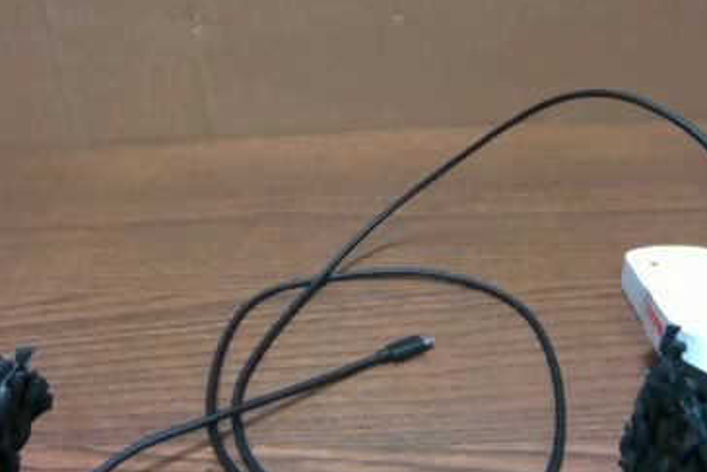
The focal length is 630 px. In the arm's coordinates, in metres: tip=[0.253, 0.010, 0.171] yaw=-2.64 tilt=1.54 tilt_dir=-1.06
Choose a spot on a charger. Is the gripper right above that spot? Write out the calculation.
Charger: pixel (404, 348)
Spot straight below the gripper: below the picture
Error right in the picture ≈ 0.023 m
Error up in the picture ≈ 0.196 m
Picture right, in the arm's axes = (cos(yaw), sin(yaw)) = (cos(-2.64), sin(-2.64)) = (-0.877, -0.481)
Picture up, in the arm's axes = (-sin(yaw), cos(yaw)) = (0.481, -0.877)
Move = error right * picture right + error up * picture up = 0.023 * (-0.877, -0.481) + 0.196 * (0.481, -0.877) = (0.074, -0.183) m
Goal = tip + move = (0.253, 0.010) + (0.074, -0.183) = (0.327, -0.173) m
Distance to move = sqrt(0.074^2 + (-0.183)^2) = 0.197 m
Lined up (within 0.02 m)? 0.197 >= 0.02, so no
